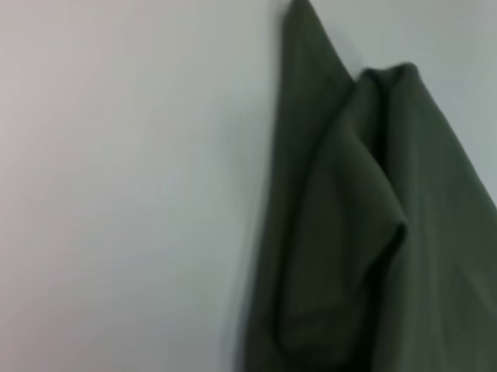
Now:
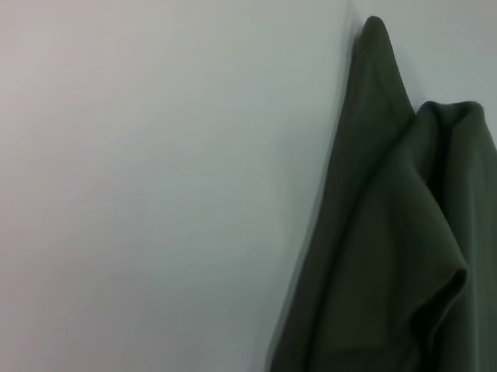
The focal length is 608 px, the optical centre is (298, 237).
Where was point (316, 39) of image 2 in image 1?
[243, 26]
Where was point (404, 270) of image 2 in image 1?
[353, 232]
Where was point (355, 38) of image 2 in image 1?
[283, 18]
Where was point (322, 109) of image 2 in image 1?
[259, 93]
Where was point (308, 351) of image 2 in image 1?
[275, 319]
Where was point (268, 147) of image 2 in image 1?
[209, 137]
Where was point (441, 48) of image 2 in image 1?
[374, 14]
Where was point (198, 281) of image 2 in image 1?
[157, 271]
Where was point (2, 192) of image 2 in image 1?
out of view
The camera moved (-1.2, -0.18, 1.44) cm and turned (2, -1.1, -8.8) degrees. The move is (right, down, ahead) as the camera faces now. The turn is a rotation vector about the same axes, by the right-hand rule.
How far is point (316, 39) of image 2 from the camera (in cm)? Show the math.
In image 1: (243, 26)
Lens distortion: small
Corrected for the turn = (243, 26) rotated by (-2, 1.1, 8.8) degrees = (286, 45)
Shift in x = 286 - 316 = -30 px
Pixels from centre = 286 - 298 = -12 px
Depth = (focal length * move right - pixels from centre * move ahead) / shift = (608 * (-1.2) - (-12) * 1.44) / (-30) = (-729.6 - (-17.28)) / (-30) = -712.32 / (-30) = 23.7 cm
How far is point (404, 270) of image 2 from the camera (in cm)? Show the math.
In image 1: (353, 232)
Lens distortion: small
Corrected for the turn = (353, 232) rotated by (-2, 1.1, 8.8) degrees = (363, 263)
Shift in x = 363 - 404 = -41 px
Pixels from centre = 363 - 298 = 65 px
Depth = (focal length * move right - pixels from centre * move ahead) / shift = (608 * (-1.2) - 65 * 1.44) / (-41) = (-729.6 - 93.6) / (-41) = -823.2 / (-41) = 20.1 cm
